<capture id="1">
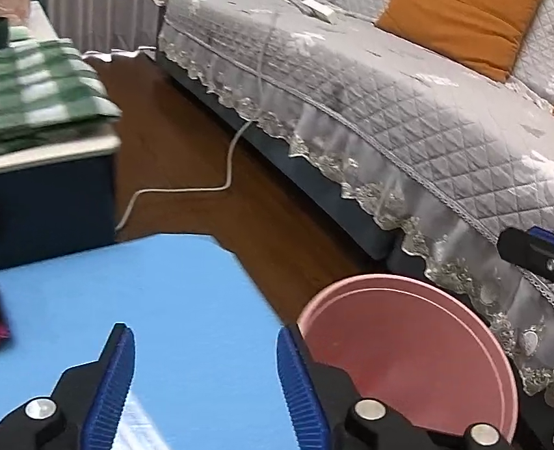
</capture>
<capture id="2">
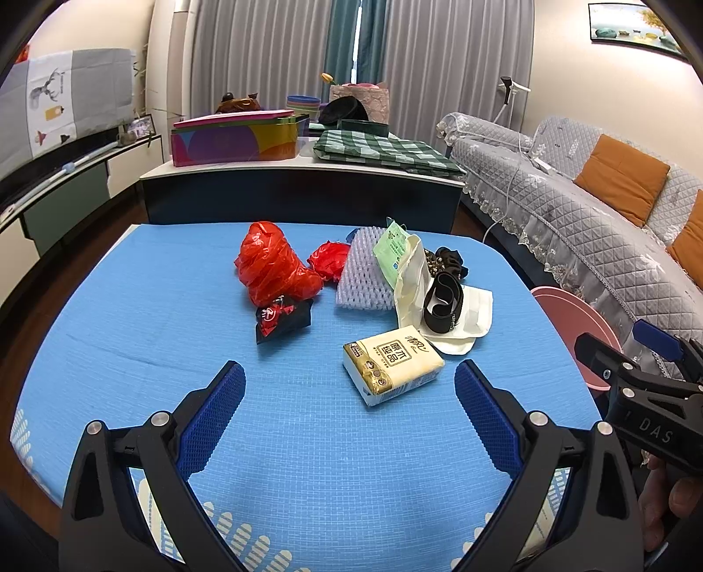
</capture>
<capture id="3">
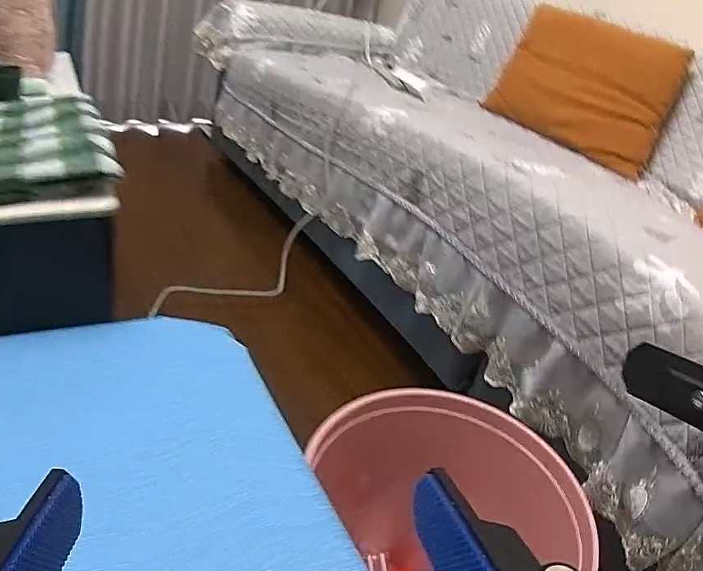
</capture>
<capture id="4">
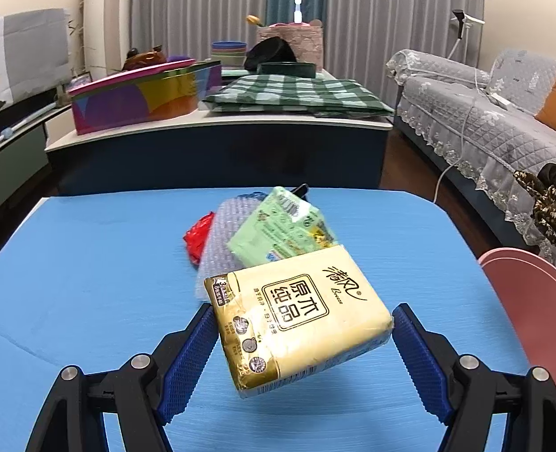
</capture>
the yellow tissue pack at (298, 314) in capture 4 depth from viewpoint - 11 cm
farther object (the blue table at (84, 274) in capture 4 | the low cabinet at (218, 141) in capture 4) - the low cabinet
